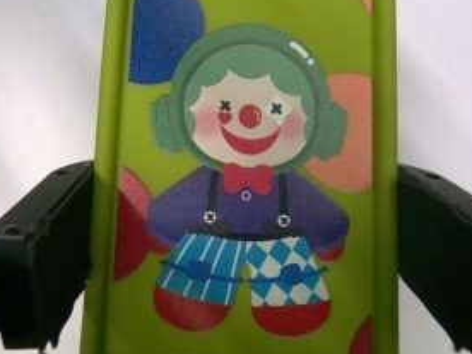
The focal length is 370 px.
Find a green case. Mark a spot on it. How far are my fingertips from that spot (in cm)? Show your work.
Where the fingertips would meet: at (233, 175), depth ≈ 11.2 cm
Green case: at (245, 235), depth ≈ 8.0 cm
Forward = object depth − fingertip depth = 8.0 − 11.2 = -3.2 cm
Right of the fingertips ≈ 0.0 cm
Down from the fingertips ≈ 1.1 cm
Distance = √(forward² + right² + down²) = √((-3.2)² + 0.0² + 1.1²) = 3.4 cm
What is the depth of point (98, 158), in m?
0.082
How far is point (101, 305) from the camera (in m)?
0.078
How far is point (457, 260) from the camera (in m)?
0.064
